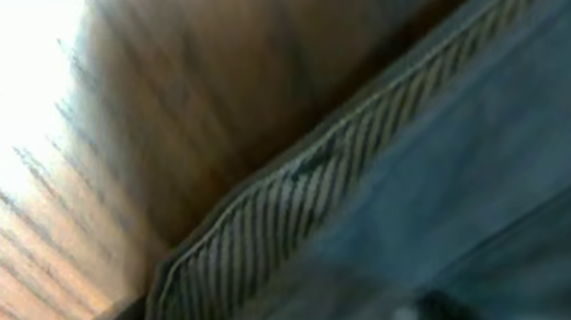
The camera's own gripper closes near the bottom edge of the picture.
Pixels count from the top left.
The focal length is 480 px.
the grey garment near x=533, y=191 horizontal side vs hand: right
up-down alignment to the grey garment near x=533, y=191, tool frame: 1.0 in up
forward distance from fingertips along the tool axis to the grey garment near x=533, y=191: 0.3 in
